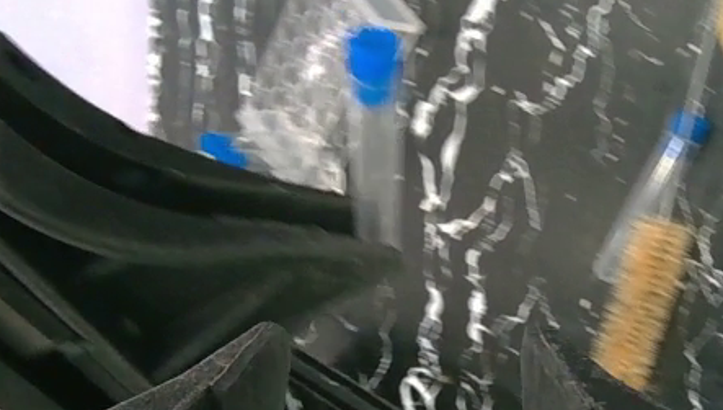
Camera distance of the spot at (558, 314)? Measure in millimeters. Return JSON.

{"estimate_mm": 349}

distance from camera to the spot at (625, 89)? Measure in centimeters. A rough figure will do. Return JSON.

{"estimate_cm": 31}

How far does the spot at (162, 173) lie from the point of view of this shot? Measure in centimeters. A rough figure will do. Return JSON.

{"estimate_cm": 19}

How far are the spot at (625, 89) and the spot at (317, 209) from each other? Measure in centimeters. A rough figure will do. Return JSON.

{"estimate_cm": 18}

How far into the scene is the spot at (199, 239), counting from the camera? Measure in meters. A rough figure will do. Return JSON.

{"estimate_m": 0.18}

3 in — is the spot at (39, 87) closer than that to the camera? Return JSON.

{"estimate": false}

